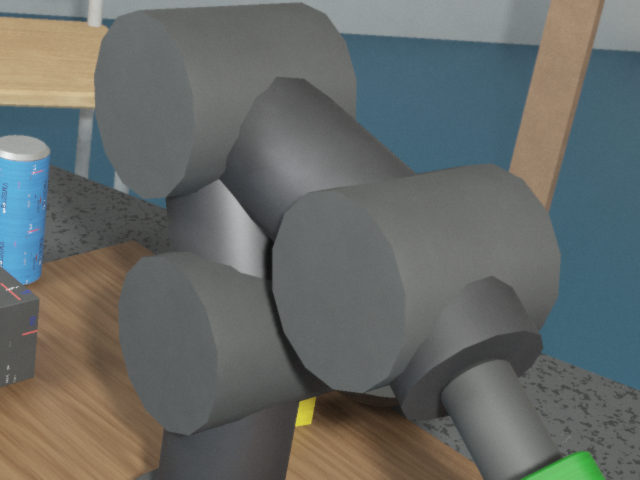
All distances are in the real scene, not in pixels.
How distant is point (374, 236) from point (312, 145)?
0.279 feet

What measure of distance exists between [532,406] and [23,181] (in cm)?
61.1

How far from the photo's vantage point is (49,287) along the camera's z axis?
3.785 feet

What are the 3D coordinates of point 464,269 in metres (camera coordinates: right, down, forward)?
(0.074, 0.015, 0.633)

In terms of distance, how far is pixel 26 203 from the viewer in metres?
1.105

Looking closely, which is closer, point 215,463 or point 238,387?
point 238,387

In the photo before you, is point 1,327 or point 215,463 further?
point 1,327

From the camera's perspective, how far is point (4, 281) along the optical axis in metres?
0.997

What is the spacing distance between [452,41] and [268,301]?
3.941 metres

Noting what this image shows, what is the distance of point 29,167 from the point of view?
109.0 cm

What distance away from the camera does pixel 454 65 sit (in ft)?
14.007

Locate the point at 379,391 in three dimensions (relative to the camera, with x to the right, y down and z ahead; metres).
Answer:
(0.052, 0.132, 1.075)

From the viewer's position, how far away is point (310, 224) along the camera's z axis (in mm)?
655

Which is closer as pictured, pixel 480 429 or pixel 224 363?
pixel 480 429

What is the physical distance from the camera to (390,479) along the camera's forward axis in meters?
0.969

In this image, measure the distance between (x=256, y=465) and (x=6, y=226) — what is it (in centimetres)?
44.6

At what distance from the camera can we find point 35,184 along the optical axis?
1.102 metres
